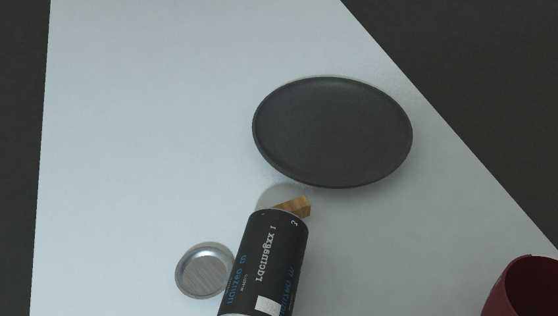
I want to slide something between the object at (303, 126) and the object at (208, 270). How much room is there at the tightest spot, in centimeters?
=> 12.1
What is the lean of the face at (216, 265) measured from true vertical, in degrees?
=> 90
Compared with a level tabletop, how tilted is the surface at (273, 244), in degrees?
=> 8
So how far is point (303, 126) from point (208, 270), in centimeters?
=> 25.0
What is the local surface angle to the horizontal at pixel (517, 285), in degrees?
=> 84
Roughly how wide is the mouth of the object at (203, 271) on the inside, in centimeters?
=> 5.6
